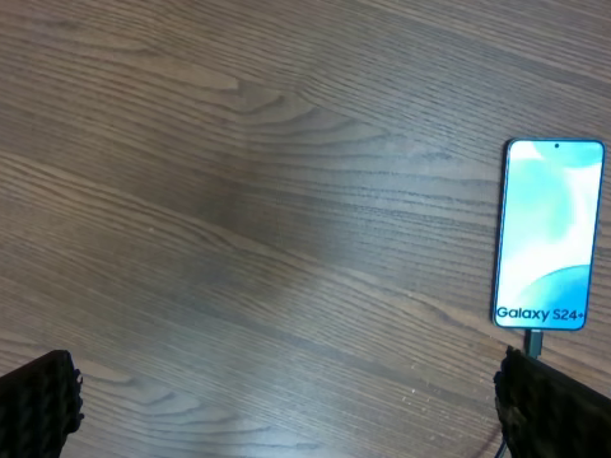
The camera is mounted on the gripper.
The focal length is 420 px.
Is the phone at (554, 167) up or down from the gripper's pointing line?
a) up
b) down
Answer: b
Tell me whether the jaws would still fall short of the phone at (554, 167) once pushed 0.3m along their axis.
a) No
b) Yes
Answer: a
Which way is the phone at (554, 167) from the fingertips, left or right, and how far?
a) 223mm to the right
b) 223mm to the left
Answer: a
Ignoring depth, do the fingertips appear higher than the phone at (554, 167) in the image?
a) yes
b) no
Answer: b
